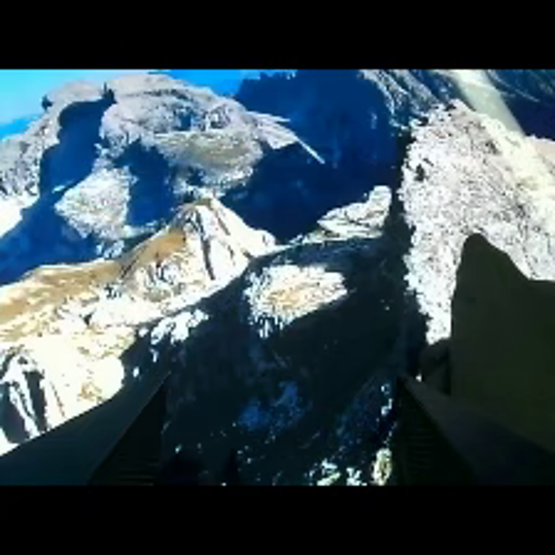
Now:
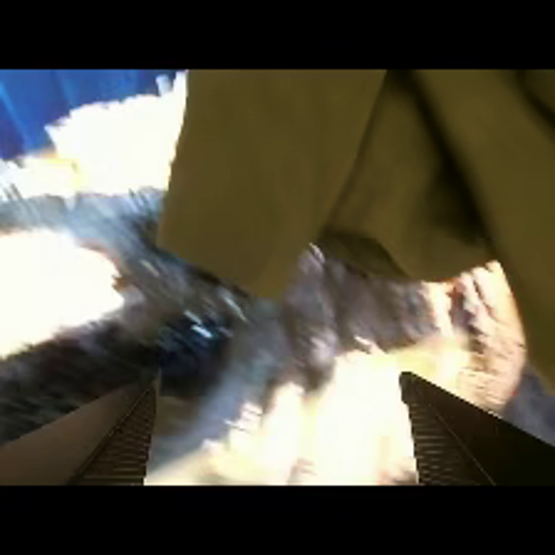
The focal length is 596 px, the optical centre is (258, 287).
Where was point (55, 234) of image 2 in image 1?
[312, 272]
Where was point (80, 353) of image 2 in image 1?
[328, 323]
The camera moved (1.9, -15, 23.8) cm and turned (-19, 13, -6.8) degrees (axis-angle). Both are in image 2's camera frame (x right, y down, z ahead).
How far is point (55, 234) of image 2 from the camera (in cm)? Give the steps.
In image 1: (312, 272)
Lens distortion: small
Without the rotation = (312, 272) rotated by (19, -13, 6.8) degrees = (188, 63)
Shift in y = 63 - 234 = -171 px
Pixels from centre = 63 - 287 = -224 px
Depth = (focal length * move down - pixels from centre * move ahead) / shift = (596 * (-15) - (-224) * 23.8) / (-171) = (-8940 - (-5331.2)) / (-171) = -3608.8 / (-171) = 21.1 cm
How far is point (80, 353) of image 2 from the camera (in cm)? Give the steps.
In image 1: (328, 323)
Lens distortion: small
Without the rotation = (328, 323) rotated by (19, -13, 6.8) degrees = (199, 121)
Shift in y = 121 - 353 = -232 px
Pixels from centre = 121 - 287 = -166 px
Depth = (focal length * move down - pixels from centre * move ahead) / shift = (596 * (-15) - (-166) * 23.8) / (-232) = (-8940 - (-3950.8)) / (-232) = -4989.2 / (-232) = 21.5 cm
